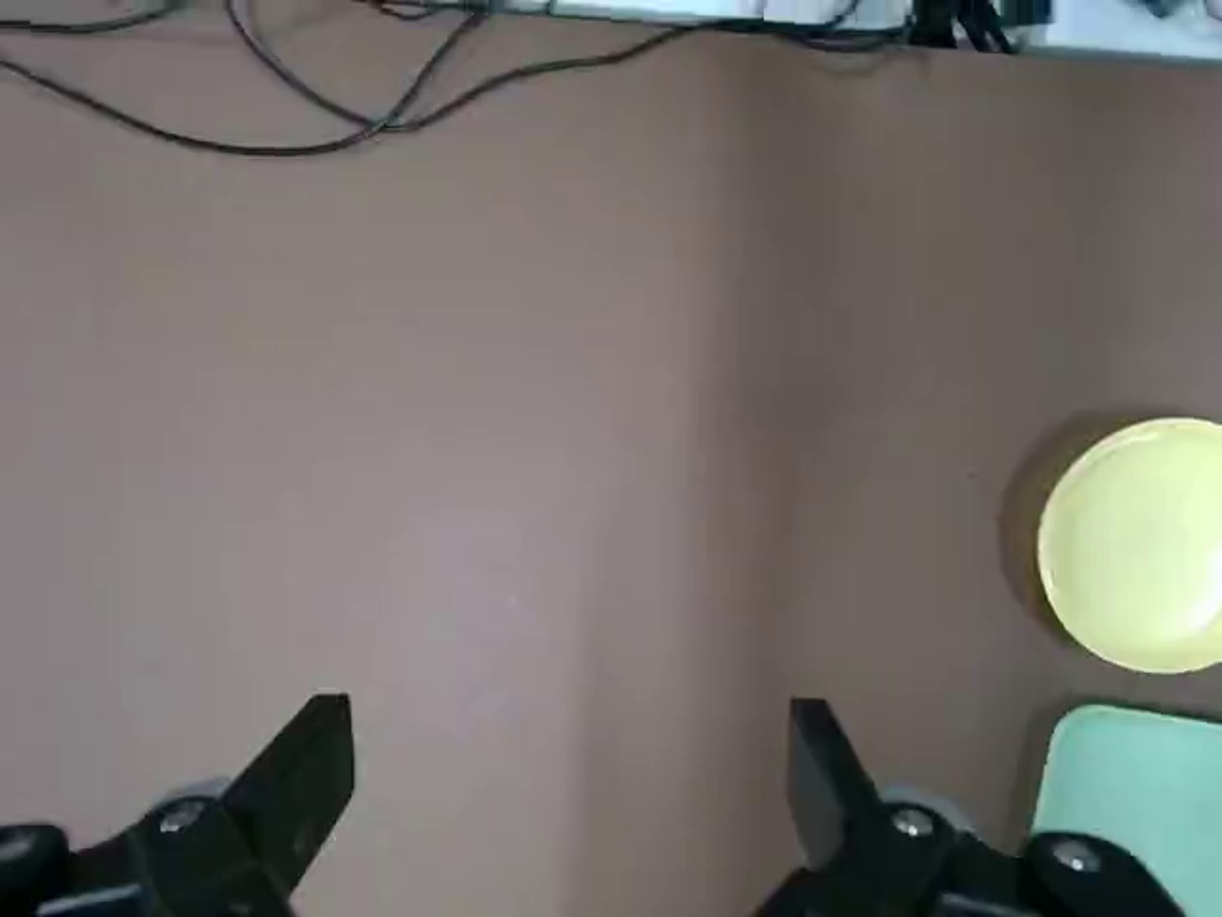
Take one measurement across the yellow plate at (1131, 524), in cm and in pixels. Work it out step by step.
Actual span ≈ 17.7 cm
Edges: (1129, 426), (1129, 667)
Span in the image = 667 − 426 = 241 px
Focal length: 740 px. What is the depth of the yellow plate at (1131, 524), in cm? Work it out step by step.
Depth = focal length × actual span ÷ span in the image = 740 × 17.7 ÷ 241 = 54.3 cm
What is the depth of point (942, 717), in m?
0.56
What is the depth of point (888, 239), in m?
0.53
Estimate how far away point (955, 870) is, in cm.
8.9
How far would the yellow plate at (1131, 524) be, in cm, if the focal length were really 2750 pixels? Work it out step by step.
Depth = focal length × actual span ÷ span in the image = 2750 × 17.7 ÷ 241 = 202.0 cm
